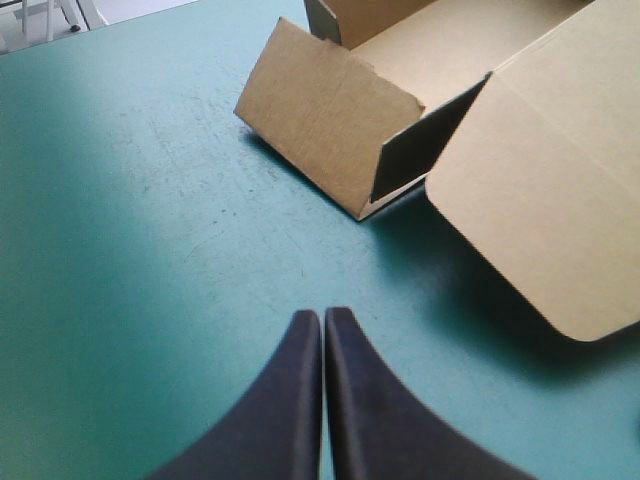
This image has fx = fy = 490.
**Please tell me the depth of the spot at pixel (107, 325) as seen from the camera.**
0.333 metres

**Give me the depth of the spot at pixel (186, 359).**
0.310 metres

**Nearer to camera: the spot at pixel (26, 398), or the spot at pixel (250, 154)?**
The spot at pixel (26, 398)

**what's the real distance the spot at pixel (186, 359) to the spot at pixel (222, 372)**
0.026 metres

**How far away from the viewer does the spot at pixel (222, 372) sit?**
0.301 metres

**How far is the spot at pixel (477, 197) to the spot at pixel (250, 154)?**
0.241 metres

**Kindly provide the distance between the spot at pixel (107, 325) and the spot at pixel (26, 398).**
0.060 metres

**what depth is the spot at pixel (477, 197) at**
0.267 metres

